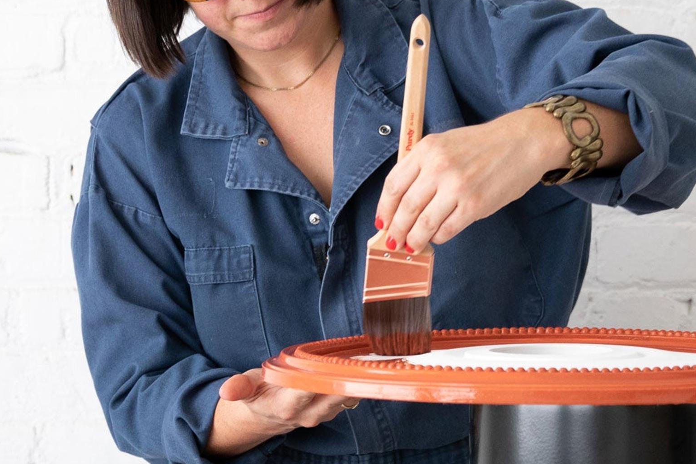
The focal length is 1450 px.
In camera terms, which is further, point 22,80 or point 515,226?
point 22,80

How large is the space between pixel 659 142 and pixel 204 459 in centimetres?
50

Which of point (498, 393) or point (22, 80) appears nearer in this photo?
point (498, 393)

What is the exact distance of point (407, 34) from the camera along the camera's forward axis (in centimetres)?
152

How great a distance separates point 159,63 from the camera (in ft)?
4.92

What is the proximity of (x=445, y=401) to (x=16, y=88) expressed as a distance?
104 centimetres

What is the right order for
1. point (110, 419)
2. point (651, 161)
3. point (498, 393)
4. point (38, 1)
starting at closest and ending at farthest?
1. point (498, 393)
2. point (651, 161)
3. point (110, 419)
4. point (38, 1)

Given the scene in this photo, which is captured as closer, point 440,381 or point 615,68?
point 440,381

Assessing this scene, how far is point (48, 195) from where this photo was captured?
1.86 metres

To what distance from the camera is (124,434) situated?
1414mm

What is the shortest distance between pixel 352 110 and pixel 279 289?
0.20 m

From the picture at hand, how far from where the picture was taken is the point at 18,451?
187 centimetres

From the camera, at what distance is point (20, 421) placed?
187 centimetres

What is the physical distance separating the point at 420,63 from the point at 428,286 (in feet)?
0.62

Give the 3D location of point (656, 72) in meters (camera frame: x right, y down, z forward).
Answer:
(0.26, -0.13, 1.26)

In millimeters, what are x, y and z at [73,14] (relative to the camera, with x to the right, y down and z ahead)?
(-355, -283, 1860)

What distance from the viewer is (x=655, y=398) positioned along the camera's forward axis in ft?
3.17

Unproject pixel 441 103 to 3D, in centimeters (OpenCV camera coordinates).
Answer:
(9, -13, 146)

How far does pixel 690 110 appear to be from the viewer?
127cm

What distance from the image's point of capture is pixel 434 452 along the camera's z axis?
1.48 metres

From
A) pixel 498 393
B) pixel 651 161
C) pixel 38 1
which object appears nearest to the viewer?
pixel 498 393

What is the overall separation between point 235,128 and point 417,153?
0.39 metres

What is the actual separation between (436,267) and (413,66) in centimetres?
29
